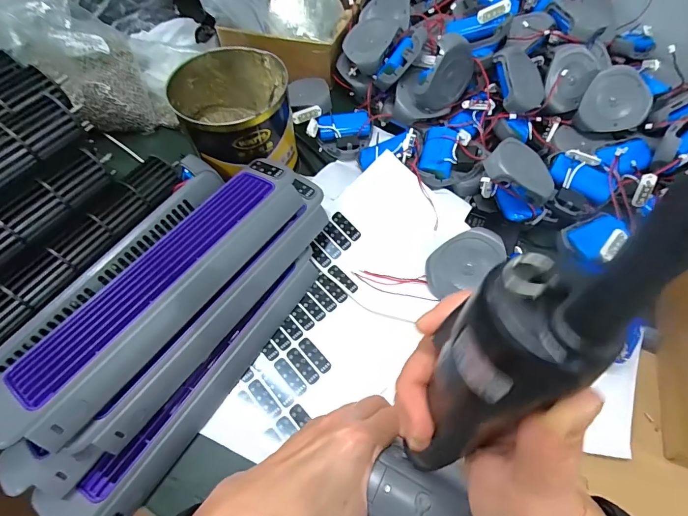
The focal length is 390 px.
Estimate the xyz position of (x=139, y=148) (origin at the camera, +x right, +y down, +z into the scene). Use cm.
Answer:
(-26.6, -14.3, 50.4)

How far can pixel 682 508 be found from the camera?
0.306 meters

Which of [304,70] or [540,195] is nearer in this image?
[540,195]

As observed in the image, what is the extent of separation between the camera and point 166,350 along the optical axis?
306mm

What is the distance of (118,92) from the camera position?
1.608ft

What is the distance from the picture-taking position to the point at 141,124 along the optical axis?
0.500m

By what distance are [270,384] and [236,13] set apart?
495 millimetres

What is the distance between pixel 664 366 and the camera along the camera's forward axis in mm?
357

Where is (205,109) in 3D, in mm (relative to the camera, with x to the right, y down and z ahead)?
(-160, -171, 447)

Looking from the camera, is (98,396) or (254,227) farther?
(254,227)

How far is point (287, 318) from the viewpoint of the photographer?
387 mm

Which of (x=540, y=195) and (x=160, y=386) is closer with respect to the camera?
(x=160, y=386)

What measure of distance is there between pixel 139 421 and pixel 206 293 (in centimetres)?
10.7

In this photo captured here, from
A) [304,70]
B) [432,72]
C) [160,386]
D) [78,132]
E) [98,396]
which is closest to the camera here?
[98,396]

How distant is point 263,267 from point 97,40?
1.222 ft

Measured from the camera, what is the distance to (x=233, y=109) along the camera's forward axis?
47.1 cm

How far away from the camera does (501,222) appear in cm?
42.0

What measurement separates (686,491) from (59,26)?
29.54 inches

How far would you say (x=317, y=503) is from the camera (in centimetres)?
22.9

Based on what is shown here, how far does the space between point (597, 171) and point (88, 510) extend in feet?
1.837

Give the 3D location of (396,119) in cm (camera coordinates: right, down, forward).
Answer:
(6.5, -17.3, 48.2)

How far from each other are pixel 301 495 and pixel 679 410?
0.335m

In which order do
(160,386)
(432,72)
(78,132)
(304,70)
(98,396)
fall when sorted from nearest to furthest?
(98,396), (160,386), (78,132), (432,72), (304,70)
